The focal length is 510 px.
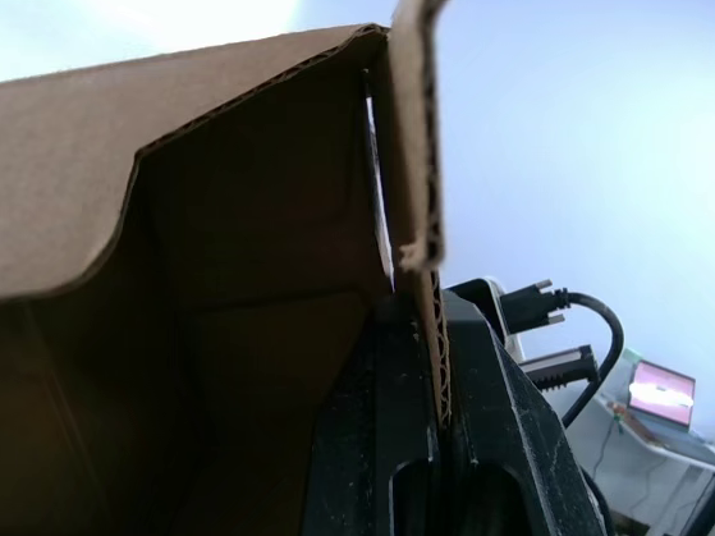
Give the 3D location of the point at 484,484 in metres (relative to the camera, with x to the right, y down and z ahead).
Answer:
(0.015, 0.025, 0.058)

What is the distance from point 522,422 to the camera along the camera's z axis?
0.208 feet

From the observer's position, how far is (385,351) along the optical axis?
0.071 metres

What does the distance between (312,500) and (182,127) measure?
4.5 centimetres

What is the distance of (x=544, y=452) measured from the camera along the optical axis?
0.061 metres

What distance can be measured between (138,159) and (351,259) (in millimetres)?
75

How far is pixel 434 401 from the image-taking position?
0.065m

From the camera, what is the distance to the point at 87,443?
120 millimetres

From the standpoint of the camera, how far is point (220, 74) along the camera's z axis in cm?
6.1

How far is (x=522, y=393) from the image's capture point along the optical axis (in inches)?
2.63

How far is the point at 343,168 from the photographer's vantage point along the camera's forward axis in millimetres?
116

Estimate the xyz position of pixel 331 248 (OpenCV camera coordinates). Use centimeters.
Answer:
(-0.6, -0.5, 12.7)

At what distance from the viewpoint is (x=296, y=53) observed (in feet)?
0.205

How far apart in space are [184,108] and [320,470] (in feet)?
0.148

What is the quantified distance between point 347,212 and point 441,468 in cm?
7.3

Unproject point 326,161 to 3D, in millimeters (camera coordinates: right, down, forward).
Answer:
(-7, -24, 115)

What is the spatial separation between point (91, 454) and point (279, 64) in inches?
4.14
